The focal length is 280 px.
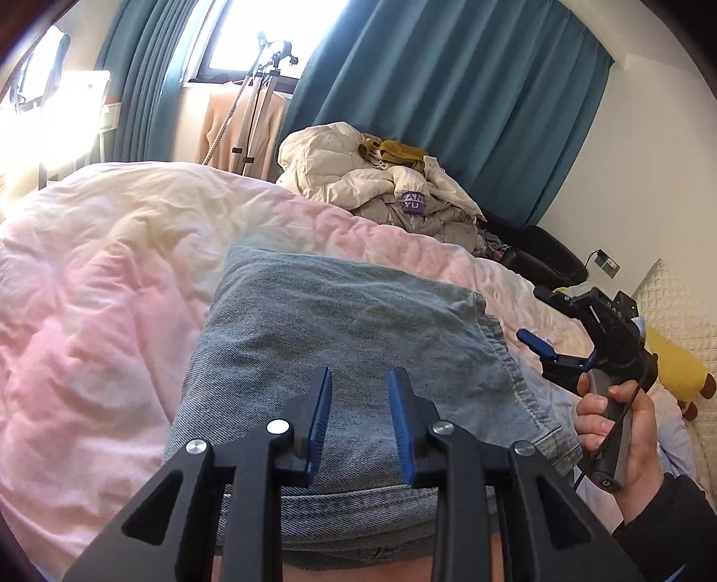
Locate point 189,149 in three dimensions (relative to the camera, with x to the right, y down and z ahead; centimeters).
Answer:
(-90.2, -83.9, 108.8)

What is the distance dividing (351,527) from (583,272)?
1.702m

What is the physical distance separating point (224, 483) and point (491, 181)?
1.796 meters

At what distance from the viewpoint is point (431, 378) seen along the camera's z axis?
19.3cm

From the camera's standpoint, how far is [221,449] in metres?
0.068

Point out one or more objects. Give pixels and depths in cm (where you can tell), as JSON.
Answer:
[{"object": "mustard garment", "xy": [401, 153], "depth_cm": 93.8}, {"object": "yellow plush toy", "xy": [676, 366]}, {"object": "black chair", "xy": [546, 255], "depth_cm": 140.3}, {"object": "garment steamer stand", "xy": [255, 98], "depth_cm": 83.3}]

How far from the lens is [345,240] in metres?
0.415

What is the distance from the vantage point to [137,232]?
233 millimetres

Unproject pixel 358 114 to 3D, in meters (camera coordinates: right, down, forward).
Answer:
(0.005, -0.952, 1.121)

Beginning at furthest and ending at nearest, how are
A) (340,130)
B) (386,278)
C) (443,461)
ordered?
(340,130), (386,278), (443,461)

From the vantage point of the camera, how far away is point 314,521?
0.087 m

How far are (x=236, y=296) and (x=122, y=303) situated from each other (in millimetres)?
129

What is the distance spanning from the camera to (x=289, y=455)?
71 mm

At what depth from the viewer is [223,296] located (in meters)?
0.175

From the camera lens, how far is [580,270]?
3.827ft

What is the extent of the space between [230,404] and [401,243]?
0.420 metres

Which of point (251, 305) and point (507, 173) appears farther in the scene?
point (507, 173)

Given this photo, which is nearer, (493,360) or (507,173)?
(493,360)
